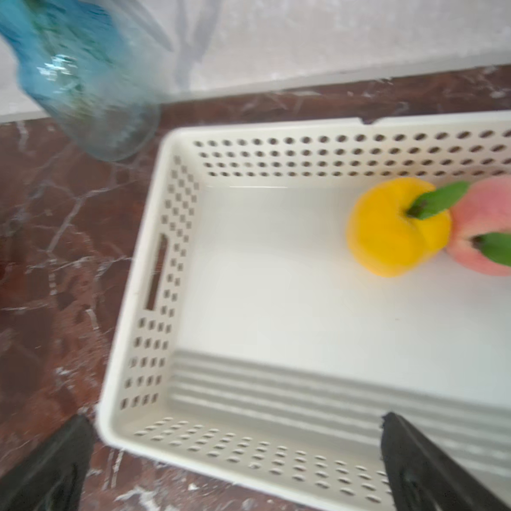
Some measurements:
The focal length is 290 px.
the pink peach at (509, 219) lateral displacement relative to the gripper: 191mm right
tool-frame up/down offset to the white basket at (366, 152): 53mm up
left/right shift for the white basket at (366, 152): 116mm right
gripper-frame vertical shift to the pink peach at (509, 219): 22mm up
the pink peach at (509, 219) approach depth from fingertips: 131mm
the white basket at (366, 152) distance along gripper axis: 209mm
